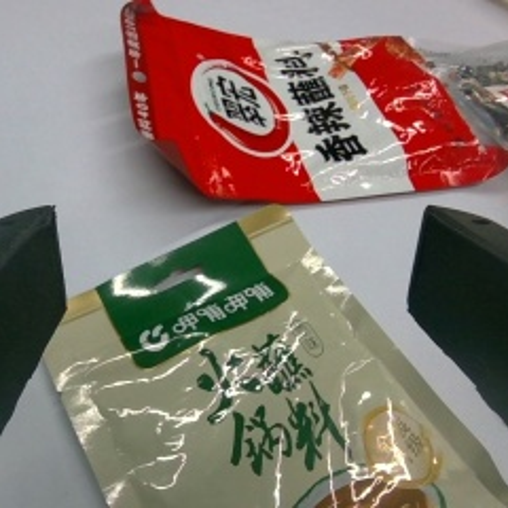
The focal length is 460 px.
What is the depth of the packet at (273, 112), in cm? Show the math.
Real size ≈ 22.0 cm
Edge pixels: (129, 91), (494, 144)
Size in the image = √((494 − 129)² + (144 − 91)²) = 369 px
Depth = focal length × real size ÷ size in the image = 460 × 22.0 ÷ 369 = 27.4 cm
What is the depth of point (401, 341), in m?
0.204
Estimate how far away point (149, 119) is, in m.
0.237
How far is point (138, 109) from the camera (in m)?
0.239
